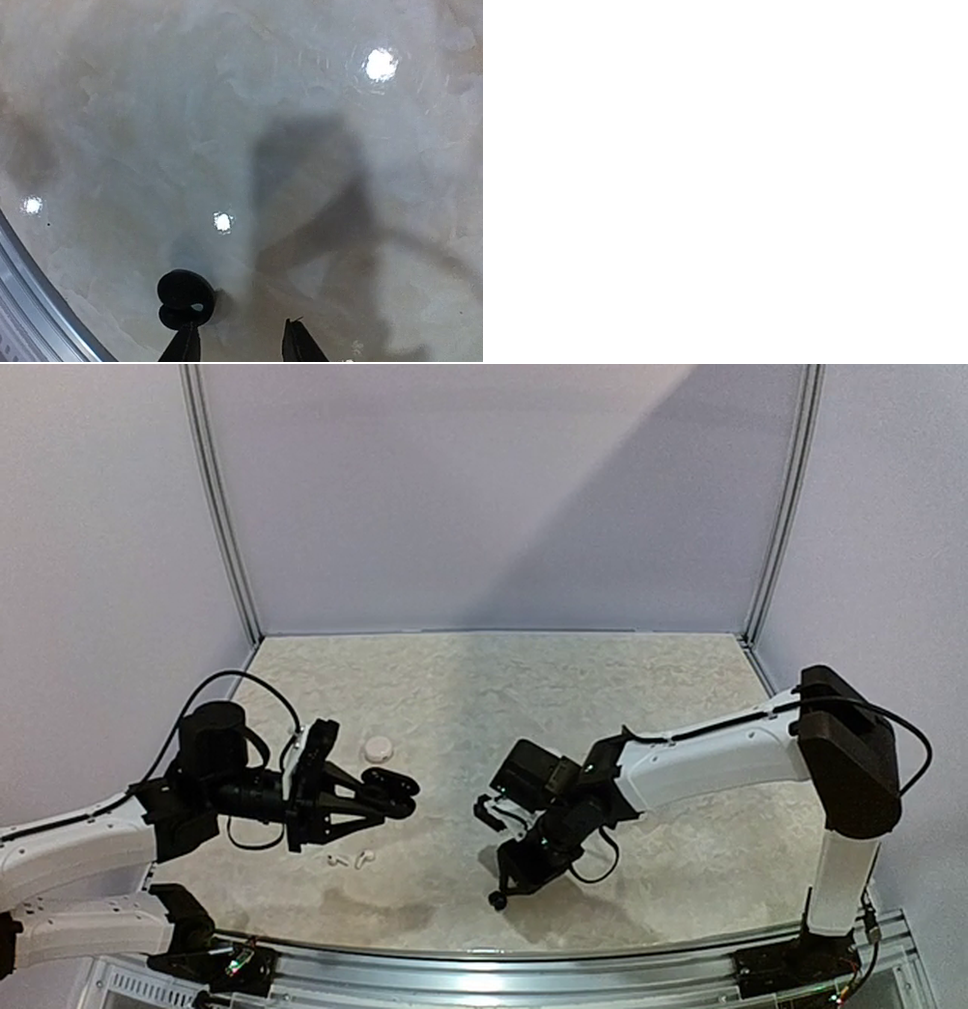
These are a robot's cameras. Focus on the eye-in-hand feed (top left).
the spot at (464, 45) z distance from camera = 3.3in.
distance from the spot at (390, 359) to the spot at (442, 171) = 3.0in.
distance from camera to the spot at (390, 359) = 4.3in.
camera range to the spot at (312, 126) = 4.1in.
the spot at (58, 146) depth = 5.5in.
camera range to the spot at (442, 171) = 3.7in.
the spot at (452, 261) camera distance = 3.8in.
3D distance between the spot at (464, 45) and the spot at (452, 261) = 2.9in.
